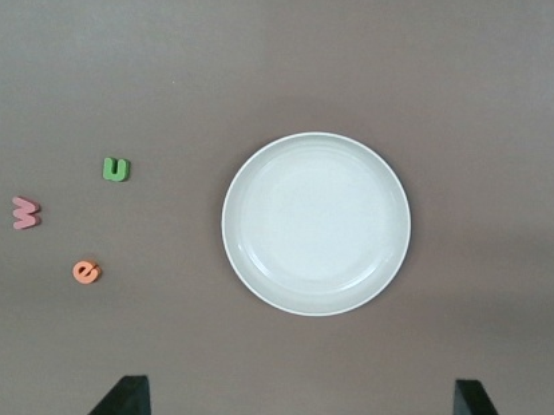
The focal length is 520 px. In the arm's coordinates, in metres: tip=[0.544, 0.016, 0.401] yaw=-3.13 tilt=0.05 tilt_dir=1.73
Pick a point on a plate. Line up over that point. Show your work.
Plate: at (315, 217)
Where the gripper would land: (324, 198)
Offset right in the picture ≈ -0.010 m
Offset up in the picture ≈ -0.021 m
Picture right, in the arm's axes = (cos(yaw), sin(yaw)) = (cos(-3.13), sin(-3.13)) = (-1.000, -0.012)
Picture up, in the arm's axes = (-sin(yaw), cos(yaw)) = (0.012, -1.000)
Move = offset right × picture right + offset up × picture up = -0.010 × (-1.000, -0.012) + (-0.021) × (0.012, -1.000) = (0.010, 0.021) m
Goal = tip + move = (0.544, 0.016) + (0.010, 0.021) = (0.554, 0.037) m
Length of the move = √(0.010² + 0.021²) = 0.023 m
Already lined up (within 0.02 m)? 0.023 ≥ 0.02, so no
